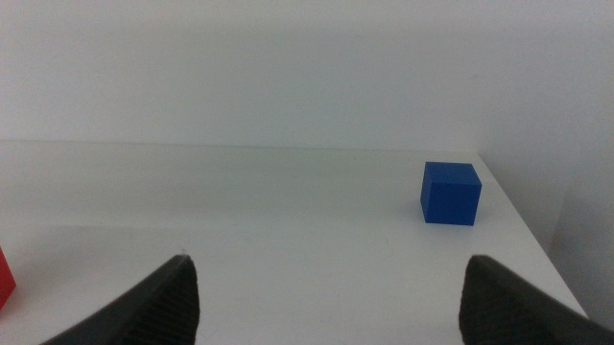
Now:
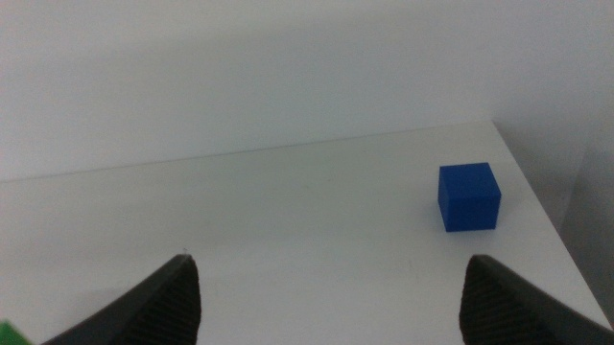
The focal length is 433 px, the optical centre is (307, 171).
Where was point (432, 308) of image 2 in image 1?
[405, 277]
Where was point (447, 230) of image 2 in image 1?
[427, 221]
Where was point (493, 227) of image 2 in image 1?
[471, 224]
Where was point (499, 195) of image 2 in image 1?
[479, 186]
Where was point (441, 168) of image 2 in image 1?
[427, 163]
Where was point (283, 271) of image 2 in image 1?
[260, 233]
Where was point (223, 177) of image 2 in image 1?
[214, 162]
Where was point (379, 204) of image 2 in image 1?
[363, 197]
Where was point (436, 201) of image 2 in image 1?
[419, 201]
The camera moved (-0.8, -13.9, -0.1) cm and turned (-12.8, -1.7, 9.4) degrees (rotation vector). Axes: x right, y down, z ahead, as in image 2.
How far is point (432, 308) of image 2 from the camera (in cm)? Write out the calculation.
In image 1: (405, 277)
Lens distortion: small
Corrected for the turn = (405, 277) rotated by (12.8, 1.7, -9.4) degrees = (424, 161)
Disparity in y = 161 - 308 = -147 px
Pixels from centre = 161 - 171 = -10 px
Depth = (focal length × move down - pixels from centre × move ahead) / disparity = (433 × (-13.9) - (-10) × (-0.1)) / (-147) = (-6018.7 - 1) / (-147) = -6019.7 / (-147) = 41.0 cm
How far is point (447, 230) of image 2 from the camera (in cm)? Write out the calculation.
In image 1: (427, 221)
Lens distortion: small
Corrected for the turn = (427, 221) rotated by (12.8, 1.7, -9.4) degrees = (440, 103)
Disparity in y = 103 - 230 = -127 px
Pixels from centre = 103 - 171 = -68 px
Depth = (focal length × move down - pixels from centre × move ahead) / disparity = (433 × (-13.9) - (-68) × (-0.1)) / (-127) = (-6018.7 - 6.8) / (-127) = -6025.5 / (-127) = 47.4 cm
